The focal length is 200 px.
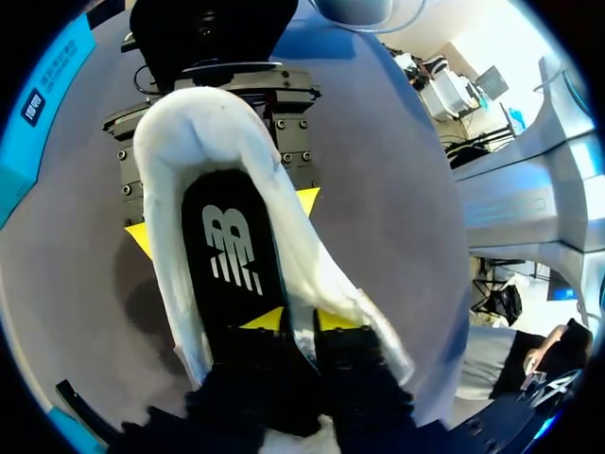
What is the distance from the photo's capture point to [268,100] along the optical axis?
0.094 m

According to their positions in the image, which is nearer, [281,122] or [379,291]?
[281,122]

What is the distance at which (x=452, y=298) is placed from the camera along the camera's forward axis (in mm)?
227

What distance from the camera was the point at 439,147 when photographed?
0.815ft

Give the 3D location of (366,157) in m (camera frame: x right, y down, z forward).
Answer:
(0.071, -0.080, 0.198)

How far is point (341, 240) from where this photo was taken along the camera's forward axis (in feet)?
0.588

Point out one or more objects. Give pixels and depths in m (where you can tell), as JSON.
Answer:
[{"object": "white logo", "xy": [232, 250], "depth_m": 0.106}, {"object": "black insole", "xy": [237, 303]}]

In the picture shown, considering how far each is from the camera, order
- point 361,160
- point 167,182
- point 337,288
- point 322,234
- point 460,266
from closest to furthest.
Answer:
point 167,182, point 337,288, point 322,234, point 361,160, point 460,266

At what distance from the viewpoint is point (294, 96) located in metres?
0.092

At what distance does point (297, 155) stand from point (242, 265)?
0.225 feet

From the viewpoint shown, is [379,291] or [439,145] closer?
[379,291]

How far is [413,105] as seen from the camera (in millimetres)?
243

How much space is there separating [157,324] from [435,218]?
1.092ft

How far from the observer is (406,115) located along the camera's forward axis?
231mm

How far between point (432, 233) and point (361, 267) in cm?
12.3

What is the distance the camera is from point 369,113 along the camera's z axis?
20.8 centimetres

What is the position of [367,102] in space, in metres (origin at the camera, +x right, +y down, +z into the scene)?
(0.086, -0.168, 0.210)

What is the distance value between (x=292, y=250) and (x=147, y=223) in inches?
2.50
